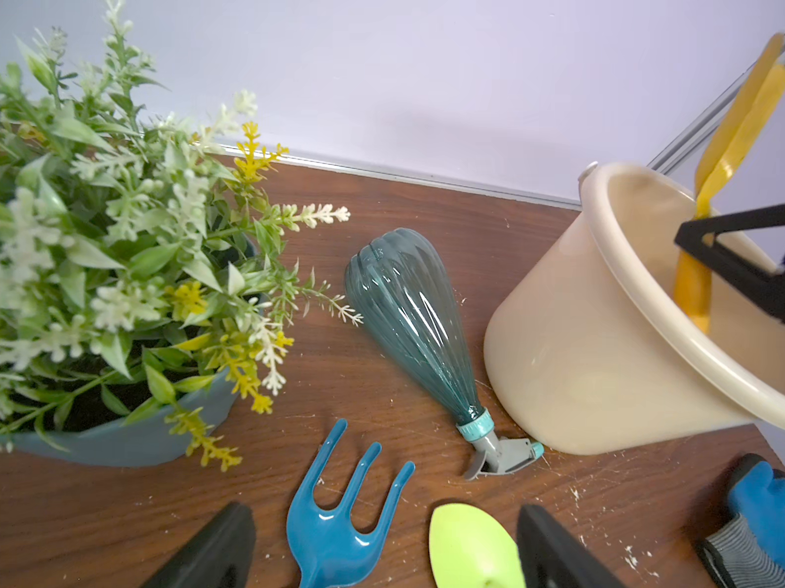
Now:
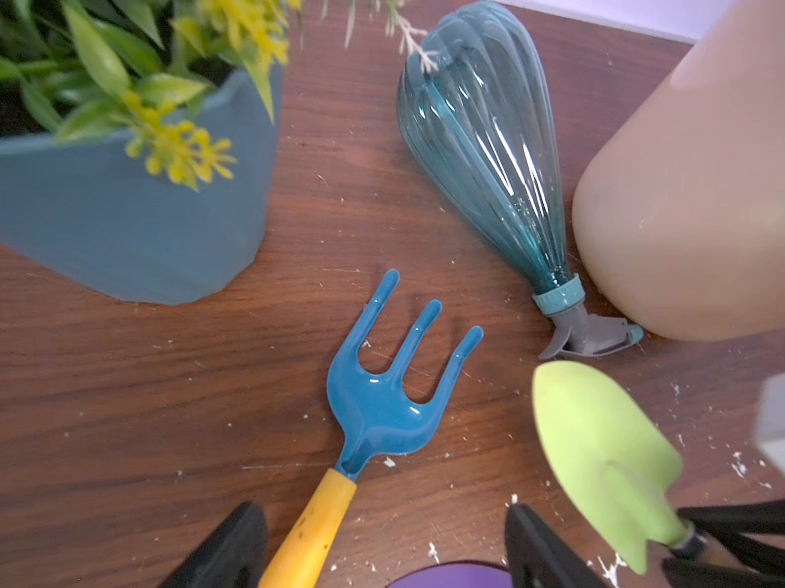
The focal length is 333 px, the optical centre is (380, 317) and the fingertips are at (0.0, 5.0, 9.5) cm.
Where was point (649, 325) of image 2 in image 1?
[547, 442]
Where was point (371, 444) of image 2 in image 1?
[325, 576]
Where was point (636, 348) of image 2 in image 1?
[541, 461]
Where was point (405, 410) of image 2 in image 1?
[352, 541]
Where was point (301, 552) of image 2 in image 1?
out of view
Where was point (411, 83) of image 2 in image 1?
[353, 271]
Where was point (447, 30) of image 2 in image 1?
[376, 246]
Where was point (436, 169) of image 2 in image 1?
[374, 332]
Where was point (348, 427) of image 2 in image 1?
[303, 564]
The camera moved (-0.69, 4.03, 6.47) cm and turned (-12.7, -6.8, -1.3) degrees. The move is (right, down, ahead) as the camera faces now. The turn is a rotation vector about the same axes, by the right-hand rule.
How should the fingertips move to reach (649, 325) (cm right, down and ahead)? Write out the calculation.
In image 1: (547, 442)
Lens distortion: small
Without the rotation = (547, 442) rotated by (12.7, 6.8, 1.3) degrees = (586, 373)
Shift in x = 586 − 649 = -63 px
Pixels from centre = 586 − 380 = 206 px
Depth = (focal length × move right − pixels from centre × move ahead) / shift = (333 × (-0.69) − 206 × 6.47) / (-63) = (-229.77 − 1332.82) / (-63) = -1562.59 / (-63) = 24.8 cm
Right of the camera ≈ 20.1 cm
Down from the camera ≈ 0.4 cm
Offset = (right, down, depth) − fingertips = (20.1, 0.4, 24.8) − (0.0, 5.0, 9.5) = (20.1, -4.6, 15.3) cm
Between the fingers? no
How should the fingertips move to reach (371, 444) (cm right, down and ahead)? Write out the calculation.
In image 1: (325, 576)
Lens distortion: small, but non-square pixels can throw off triangulation
Depth by eye ≈ 18.3 cm
Right of the camera ≈ -0.5 cm
Down from the camera ≈ 6.5 cm
Offset = (right, down, depth) − fingertips = (-0.5, 6.5, 18.3) − (0.0, 5.0, 9.5) = (-0.5, 1.5, 8.8) cm
Between the fingers? no
